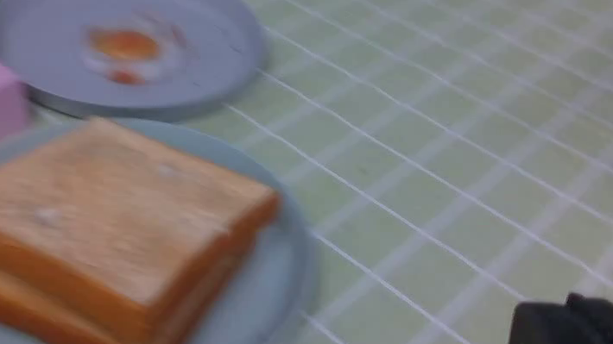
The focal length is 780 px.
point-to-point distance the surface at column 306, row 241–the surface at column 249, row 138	107 millimetres
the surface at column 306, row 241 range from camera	399 millimetres
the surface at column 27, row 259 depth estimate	315 millimetres
